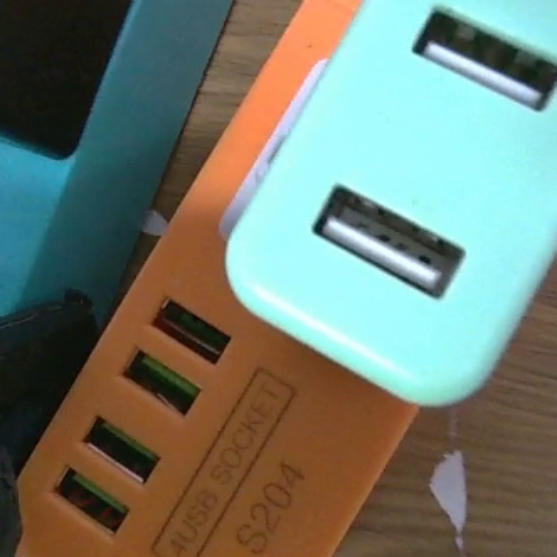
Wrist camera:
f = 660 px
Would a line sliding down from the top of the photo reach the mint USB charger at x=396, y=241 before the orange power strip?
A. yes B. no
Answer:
A
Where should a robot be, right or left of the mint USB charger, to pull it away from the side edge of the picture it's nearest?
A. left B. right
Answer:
A
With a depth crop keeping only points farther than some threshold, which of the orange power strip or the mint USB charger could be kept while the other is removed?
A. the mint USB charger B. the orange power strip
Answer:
B
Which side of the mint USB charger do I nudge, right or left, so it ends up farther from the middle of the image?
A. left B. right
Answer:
A
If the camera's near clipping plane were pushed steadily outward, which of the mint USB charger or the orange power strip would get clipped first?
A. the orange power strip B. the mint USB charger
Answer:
B
